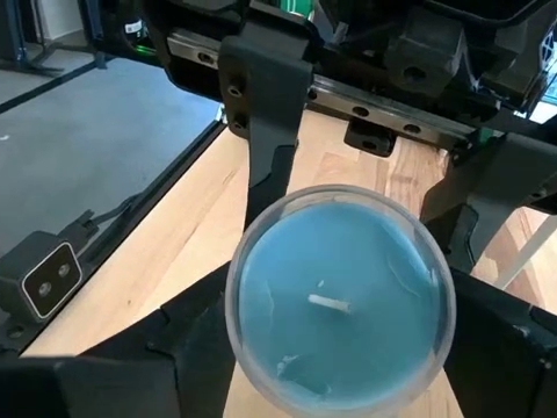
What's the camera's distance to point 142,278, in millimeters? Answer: 325 mm
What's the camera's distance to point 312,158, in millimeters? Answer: 499 mm
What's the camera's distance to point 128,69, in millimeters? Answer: 2597 mm
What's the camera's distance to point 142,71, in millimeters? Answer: 2602 mm
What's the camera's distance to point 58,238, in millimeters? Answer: 278 mm
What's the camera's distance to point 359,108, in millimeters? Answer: 137 mm
